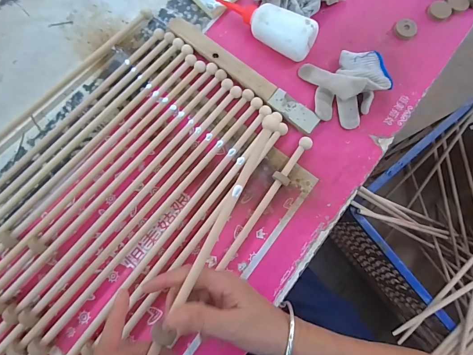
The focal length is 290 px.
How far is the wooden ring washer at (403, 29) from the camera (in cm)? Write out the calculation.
Endpoints: (392, 29), (417, 29)
Physical size ≈ 4.2 cm
Apparent size = 417 − 392 = 25 px
Distance = focal length × physical size / apparent size = 290 × 4.2 / 25 = 48.7 cm
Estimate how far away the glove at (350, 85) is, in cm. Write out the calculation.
Endpoints: (314, 112), (390, 78)
Physical size ≈ 12.7 cm
Apparent size = √((390 − 314)² + (112 − 78)²) = 83 px
Distance = focal length × physical size / apparent size = 290 × 12.7 / 83 = 44.4 cm
